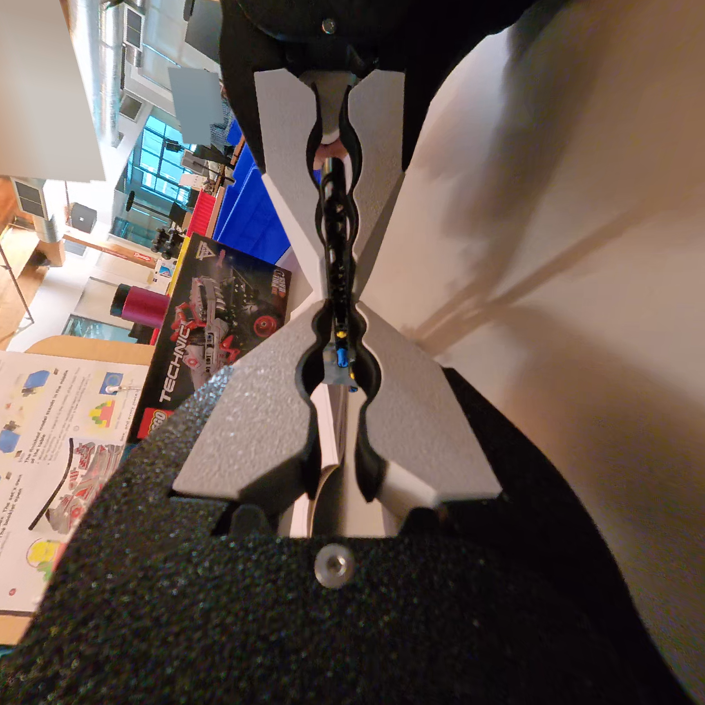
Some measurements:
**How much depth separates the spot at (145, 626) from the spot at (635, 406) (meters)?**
around 0.075 metres

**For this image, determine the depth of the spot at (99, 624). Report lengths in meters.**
around 0.044 metres

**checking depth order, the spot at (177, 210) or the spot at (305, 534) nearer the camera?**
the spot at (305, 534)

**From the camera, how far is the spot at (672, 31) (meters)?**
around 0.138 metres

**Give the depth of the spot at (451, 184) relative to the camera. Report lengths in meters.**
around 0.229 metres

